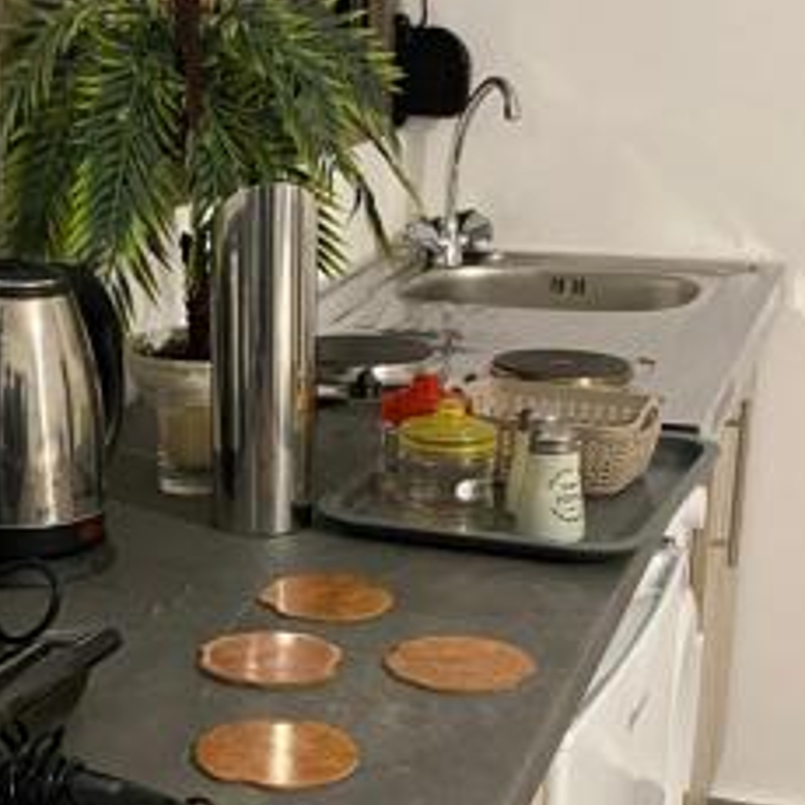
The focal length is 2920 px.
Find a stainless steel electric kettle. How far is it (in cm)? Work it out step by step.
Pixel: (43, 404)
Opposite edges: (40, 264), (47, 558)
Size in the image = √((47 - 40)² + (558 - 264)²) = 294 px
Physical size ≈ 21.8 cm
Depth = focal length × physical size / size in the image = 2920 × 21.8 / 294 = 216.5 cm
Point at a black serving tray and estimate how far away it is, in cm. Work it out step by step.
Pixel: (502, 530)
Opposite edges: (316, 516), (705, 477)
Size in the image = √((705 - 316)² + (516 - 477)²) = 391 px
Physical size ≈ 31.0 cm
Depth = focal length × physical size / size in the image = 2920 × 31.0 / 391 = 231.5 cm
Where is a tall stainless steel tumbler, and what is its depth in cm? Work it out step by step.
Pixel: (264, 358)
Opposite edges: (260, 533), (267, 187)
Size in the image = √((267 - 260)² + (533 - 187)²) = 346 px
Physical size ≈ 26.4 cm
Depth = focal length × physical size / size in the image = 2920 × 26.4 / 346 = 222.8 cm
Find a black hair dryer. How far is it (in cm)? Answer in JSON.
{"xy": [15, 785], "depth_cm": 173.3}
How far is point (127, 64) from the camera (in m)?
2.297
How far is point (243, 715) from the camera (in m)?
1.931
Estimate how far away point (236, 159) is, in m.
2.301
